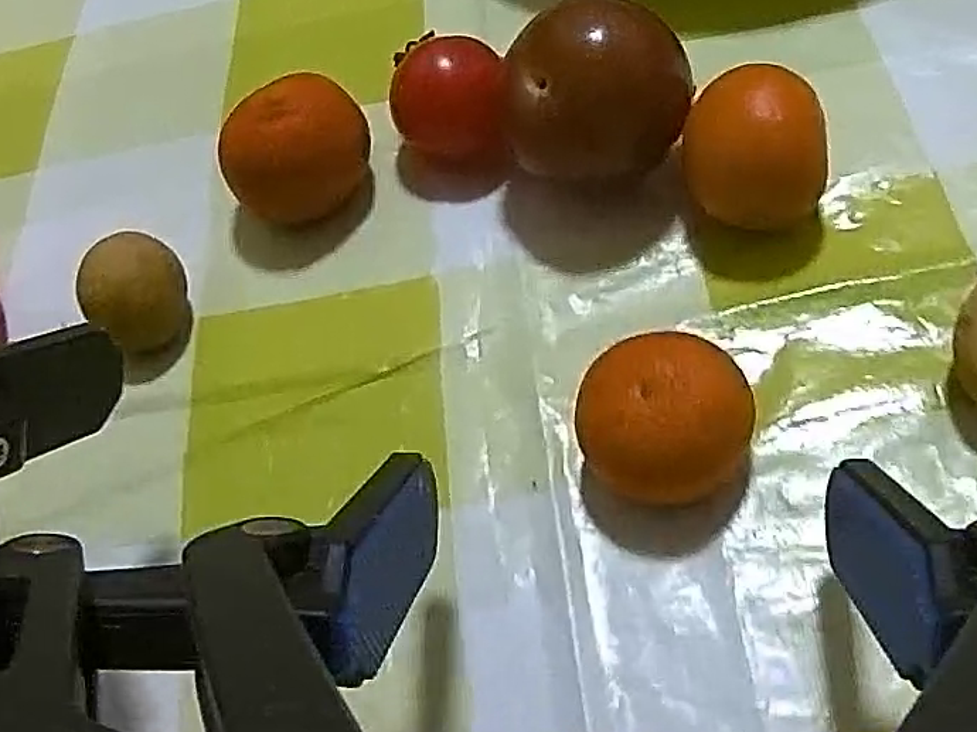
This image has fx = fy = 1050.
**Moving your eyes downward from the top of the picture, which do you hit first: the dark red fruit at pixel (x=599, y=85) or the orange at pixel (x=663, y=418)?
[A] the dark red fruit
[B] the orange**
A

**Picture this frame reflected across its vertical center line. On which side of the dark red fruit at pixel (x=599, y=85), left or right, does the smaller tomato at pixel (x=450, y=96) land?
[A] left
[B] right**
B

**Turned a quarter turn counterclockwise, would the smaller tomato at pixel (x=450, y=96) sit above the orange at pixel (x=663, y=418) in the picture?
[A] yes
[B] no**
B

